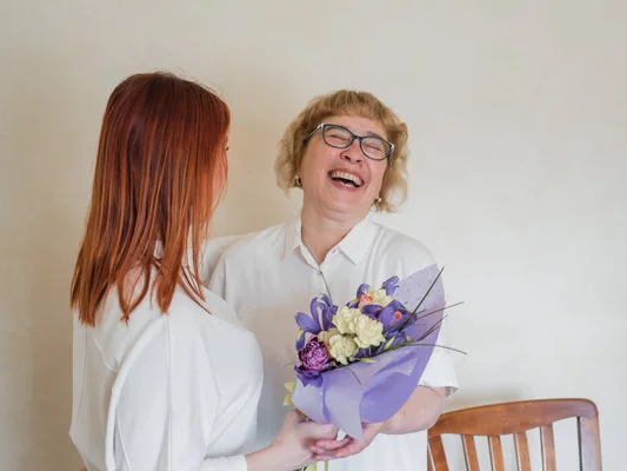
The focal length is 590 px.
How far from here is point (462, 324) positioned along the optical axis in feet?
6.88

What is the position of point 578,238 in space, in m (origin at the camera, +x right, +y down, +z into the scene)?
(0.94, 0.01, 2.10)

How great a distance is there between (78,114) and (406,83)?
114 centimetres

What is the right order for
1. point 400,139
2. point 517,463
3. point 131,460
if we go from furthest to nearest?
point 517,463, point 400,139, point 131,460

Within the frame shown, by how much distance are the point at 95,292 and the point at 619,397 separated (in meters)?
1.87

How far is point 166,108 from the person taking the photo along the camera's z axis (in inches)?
43.7

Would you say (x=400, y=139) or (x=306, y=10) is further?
(x=306, y=10)

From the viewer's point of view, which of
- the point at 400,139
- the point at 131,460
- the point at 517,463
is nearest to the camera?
the point at 131,460

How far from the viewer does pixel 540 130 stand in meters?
2.10

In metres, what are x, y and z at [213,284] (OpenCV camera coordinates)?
(-0.29, 0.14, 1.75)

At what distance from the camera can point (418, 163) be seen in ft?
6.92

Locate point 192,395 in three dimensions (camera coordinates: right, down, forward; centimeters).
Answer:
(-22, 29, 108)

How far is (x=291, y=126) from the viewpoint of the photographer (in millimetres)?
1751

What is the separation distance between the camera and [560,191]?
2099 millimetres

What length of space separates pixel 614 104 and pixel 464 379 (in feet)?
3.68

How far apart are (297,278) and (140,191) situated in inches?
25.0

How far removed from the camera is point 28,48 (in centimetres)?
200

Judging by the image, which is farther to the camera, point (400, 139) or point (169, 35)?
point (169, 35)

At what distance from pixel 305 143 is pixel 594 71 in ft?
3.79

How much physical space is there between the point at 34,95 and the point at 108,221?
1155 millimetres

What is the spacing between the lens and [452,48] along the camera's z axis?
82.5 inches

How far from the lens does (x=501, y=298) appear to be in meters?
2.10

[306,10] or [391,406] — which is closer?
[391,406]
